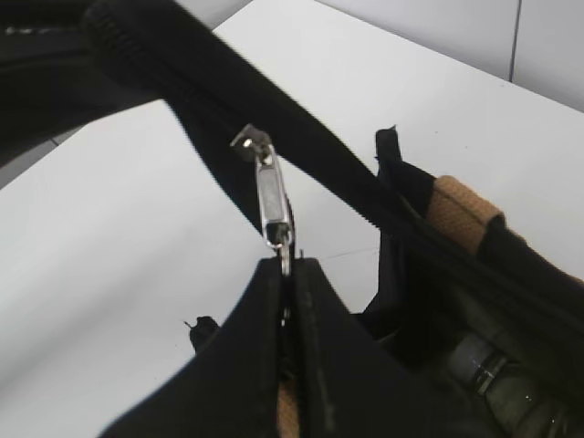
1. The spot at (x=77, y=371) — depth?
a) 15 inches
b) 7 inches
a) 15 inches
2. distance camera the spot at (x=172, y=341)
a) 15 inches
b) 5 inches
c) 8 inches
a) 15 inches
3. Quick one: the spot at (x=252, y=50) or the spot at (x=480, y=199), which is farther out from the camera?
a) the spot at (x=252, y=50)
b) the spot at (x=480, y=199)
a) the spot at (x=252, y=50)
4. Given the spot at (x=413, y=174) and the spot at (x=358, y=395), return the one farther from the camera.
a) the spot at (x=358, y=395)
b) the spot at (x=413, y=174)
b) the spot at (x=413, y=174)
